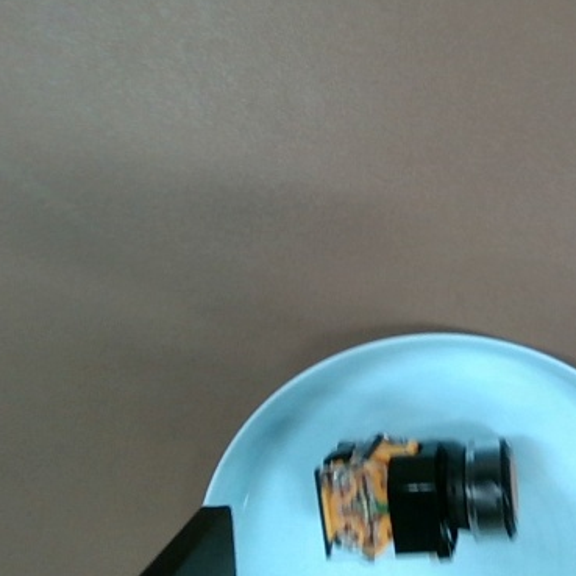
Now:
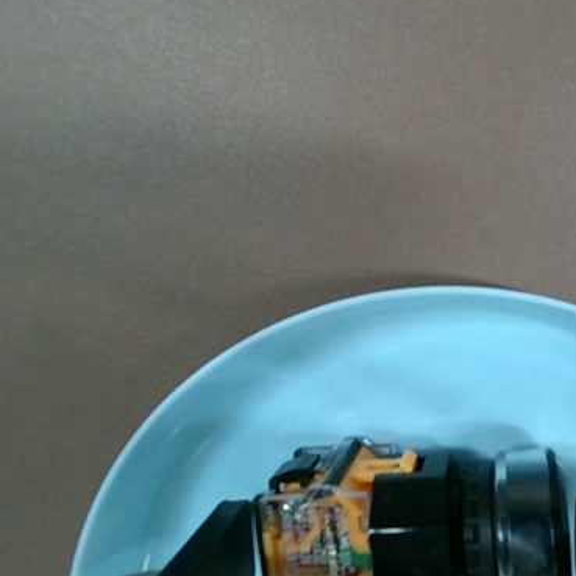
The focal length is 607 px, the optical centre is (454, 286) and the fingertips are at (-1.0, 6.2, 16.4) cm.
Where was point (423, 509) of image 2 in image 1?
[421, 477]
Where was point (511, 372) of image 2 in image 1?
[478, 387]
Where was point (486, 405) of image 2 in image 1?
[463, 409]
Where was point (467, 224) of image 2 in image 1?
[446, 279]
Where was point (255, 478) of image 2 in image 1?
[312, 461]
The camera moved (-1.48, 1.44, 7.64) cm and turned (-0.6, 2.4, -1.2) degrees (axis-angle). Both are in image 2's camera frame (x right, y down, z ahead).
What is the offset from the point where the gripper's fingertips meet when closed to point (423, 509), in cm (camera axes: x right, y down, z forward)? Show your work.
Same point in image 1: (421, 477)
Lens distortion: small
Corrected for the turn = (421, 477) rotated by (0.6, -2.4, 1.2) degrees = (392, 470)
Shift in y = 470 - 509 = -39 px
Pixels from centre = 470 - 286 = 184 px
Depth = (focal length * move down - pixels from centre * move ahead) / shift = (607 * 1.44 - 184 * 7.64) / (-39) = (874.08 - 1405.76) / (-39) = -531.68 / (-39) = 13.6 cm
Right of the camera = (x - centre x) * depth / focal length = (423 - 454) * 13.6 / 607 = -0.7 cm
Down from the camera = (y - centre y) * depth / focal length = (509 - 286) * 13.6 / 607 = 5.0 cm
From the fingertips = (right, down, depth) - fingertips = (-0.7, 5.0, 13.6) - (-1.0, 6.2, 16.4) = (0.3, -1.2, -2.8) cm
Would the fingertips close on that exact spot? maybe
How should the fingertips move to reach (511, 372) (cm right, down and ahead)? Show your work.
Same point in image 1: (478, 387)
Lens distortion: small
Corrected for the turn = (478, 387) rotated by (0.6, -2.4, 1.2) degrees = (450, 381)
Shift in x = 450 - 511 = -61 px
Pixels from centre = 450 - 454 = -4 px
Depth = (focal length * move right - pixels from centre * move ahead) / shift = (607 * (-1.48) - (-4) * 7.64) / (-61) = (-898.36 - (-30.56)) / (-61) = -867.8 / (-61) = 14.2 cm
Right of the camera = (x - centre x) * depth / focal length = (511 - 454) * 14.2 / 607 = 1.3 cm
Down from the camera = (y - centre y) * depth / focal length = (372 - 286) * 14.2 / 607 = 2.0 cm
From the fingertips = (right, down, depth) - fingertips = (1.3, 2.0, 14.2) - (-1.0, 6.2, 16.4) = (2.3, -4.2, -2.2) cm
Would the fingertips close on that exact spot? no
